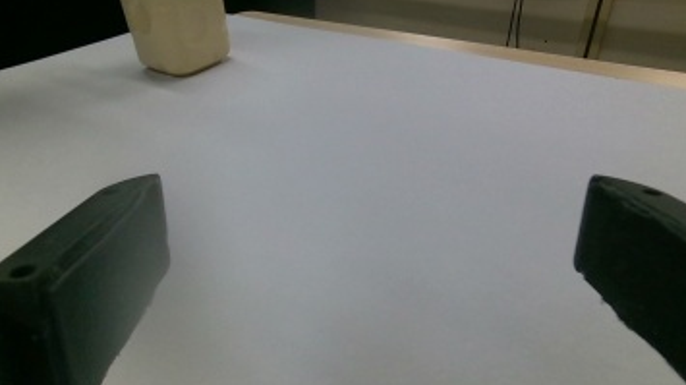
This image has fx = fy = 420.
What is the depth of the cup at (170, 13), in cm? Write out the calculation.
Real span ≈ 10.1 cm
Opposite edges: (125, 22), (222, 4)
Span in pixels = √((222 - 125)² + (22 - 4)²) = 99 px
Distance from the camera = focal length × real span / span in pixels = 420 × 10.1 / 99 = 42.8 cm
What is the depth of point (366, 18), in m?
1.721
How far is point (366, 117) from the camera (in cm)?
33.6
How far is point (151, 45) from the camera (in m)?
0.424
